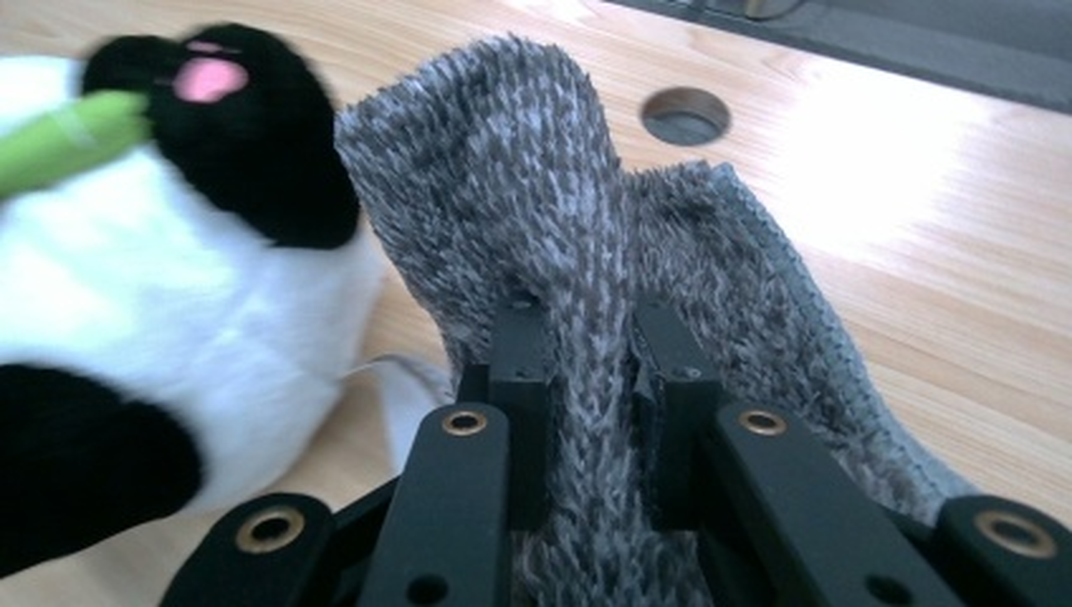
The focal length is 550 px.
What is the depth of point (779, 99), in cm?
30.8
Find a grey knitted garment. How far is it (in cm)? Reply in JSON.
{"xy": [506, 208], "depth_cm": 9.1}
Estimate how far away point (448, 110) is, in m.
0.092
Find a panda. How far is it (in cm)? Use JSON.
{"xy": [190, 271], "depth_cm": 15.5}
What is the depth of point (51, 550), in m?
0.134
